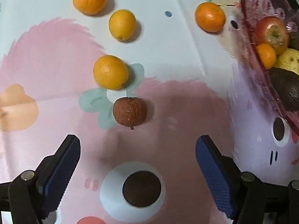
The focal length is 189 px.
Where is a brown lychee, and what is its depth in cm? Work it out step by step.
Position in the image: (129, 110)
Edge pixels: (113, 113), (148, 113)
Size in pixels = 148 - 113 = 35 px
Physical size ~ 3.3 cm
Distance from the camera = focal length * physical size / size in pixels = 189 * 3.3 / 35 = 17.8 cm
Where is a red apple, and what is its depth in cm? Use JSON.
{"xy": [271, 33], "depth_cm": 22.8}
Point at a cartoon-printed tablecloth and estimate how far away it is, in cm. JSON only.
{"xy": [44, 29], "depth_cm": 19.7}
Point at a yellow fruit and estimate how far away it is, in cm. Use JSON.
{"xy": [291, 62], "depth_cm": 22.0}
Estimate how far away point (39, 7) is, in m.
0.202
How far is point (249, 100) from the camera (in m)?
0.242
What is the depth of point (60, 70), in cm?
18.9
